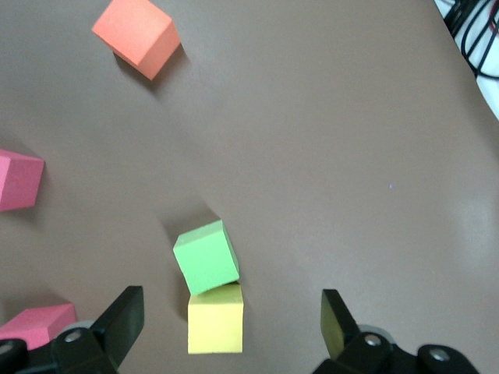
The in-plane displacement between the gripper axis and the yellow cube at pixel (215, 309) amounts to 3.2 cm left and 9.0 cm down.
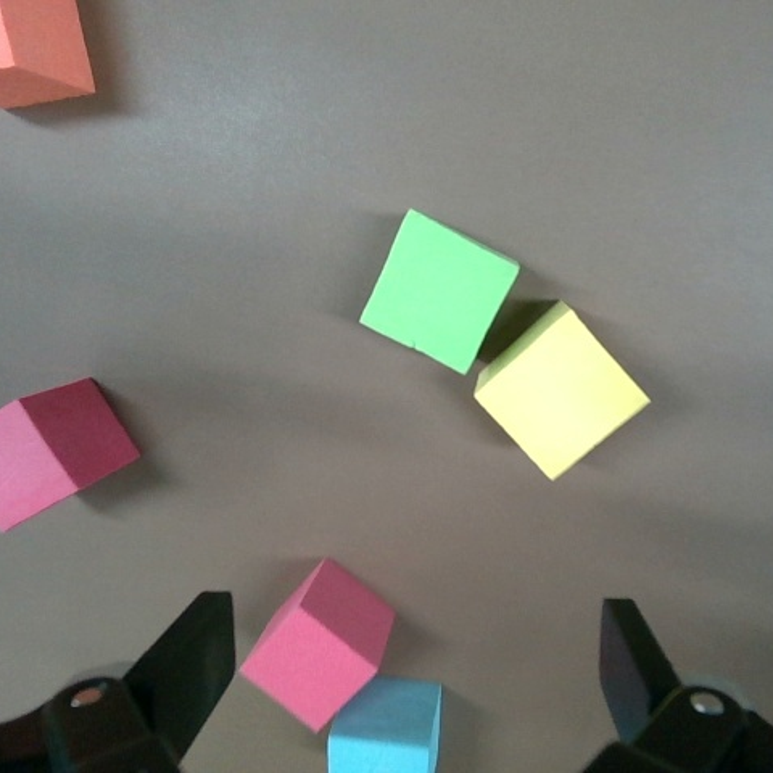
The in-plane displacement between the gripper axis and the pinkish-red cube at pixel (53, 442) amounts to 21.4 cm left and 1.9 cm up.
